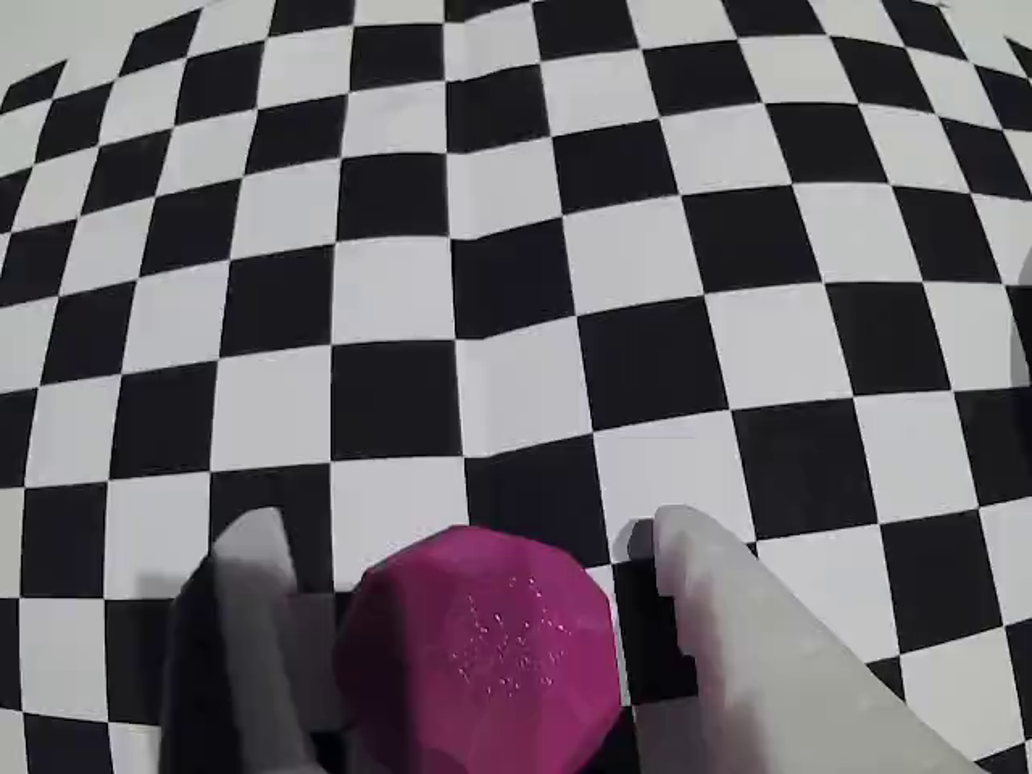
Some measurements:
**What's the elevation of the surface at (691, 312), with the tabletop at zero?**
0.0 centimetres

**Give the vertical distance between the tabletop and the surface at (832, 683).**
3.6 centimetres

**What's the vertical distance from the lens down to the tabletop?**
11.8 centimetres

